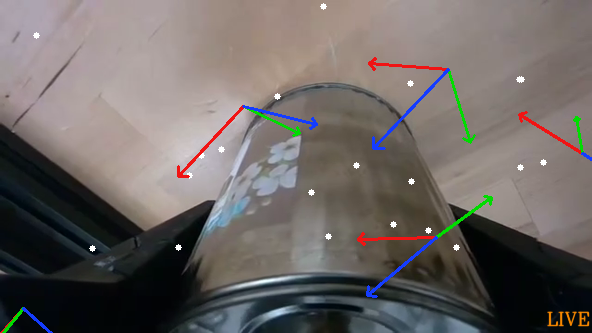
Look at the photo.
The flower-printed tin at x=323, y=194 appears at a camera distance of 0.073 meters.
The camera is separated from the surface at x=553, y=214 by 0.134 meters.
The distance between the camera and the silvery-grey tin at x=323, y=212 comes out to 0.068 meters.
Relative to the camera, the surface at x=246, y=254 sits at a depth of 0.065 meters.
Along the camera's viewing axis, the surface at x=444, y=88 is 0.109 meters out.
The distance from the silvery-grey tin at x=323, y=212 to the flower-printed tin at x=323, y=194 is 0.006 meters.
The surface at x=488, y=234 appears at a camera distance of 0.078 meters.
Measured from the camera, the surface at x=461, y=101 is 0.111 meters away.
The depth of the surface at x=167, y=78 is 0.117 meters.
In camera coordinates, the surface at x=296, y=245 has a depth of 0.062 meters.
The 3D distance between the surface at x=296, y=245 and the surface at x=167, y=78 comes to 0.091 meters.
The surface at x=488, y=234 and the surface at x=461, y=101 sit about 0.055 meters from each other.
